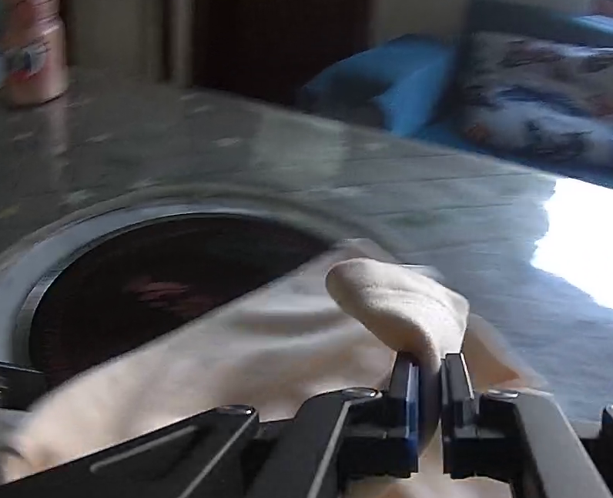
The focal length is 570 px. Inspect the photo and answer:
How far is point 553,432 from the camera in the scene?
7.8 cm

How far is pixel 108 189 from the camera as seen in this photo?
46.7cm

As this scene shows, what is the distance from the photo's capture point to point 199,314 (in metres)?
0.34

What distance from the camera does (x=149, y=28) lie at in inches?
92.86

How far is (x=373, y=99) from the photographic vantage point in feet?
4.08

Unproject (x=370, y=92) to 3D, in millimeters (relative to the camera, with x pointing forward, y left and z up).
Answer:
(1266, -138, 356)

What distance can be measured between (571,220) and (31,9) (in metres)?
0.66

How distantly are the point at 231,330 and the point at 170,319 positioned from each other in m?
0.04

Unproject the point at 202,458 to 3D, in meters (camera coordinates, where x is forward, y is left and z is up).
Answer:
(0.077, 0.016, -0.029)

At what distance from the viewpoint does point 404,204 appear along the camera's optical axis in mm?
461

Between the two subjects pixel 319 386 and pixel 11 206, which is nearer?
pixel 319 386

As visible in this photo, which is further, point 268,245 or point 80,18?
point 80,18

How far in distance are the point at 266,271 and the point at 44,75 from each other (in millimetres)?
479

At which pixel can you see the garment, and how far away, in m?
(404, 305), 0.151 m

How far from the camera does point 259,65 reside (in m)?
2.45

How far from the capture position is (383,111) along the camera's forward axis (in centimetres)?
123.2

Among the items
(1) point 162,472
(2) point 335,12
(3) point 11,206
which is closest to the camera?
(1) point 162,472

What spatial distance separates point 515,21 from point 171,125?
147.1 centimetres
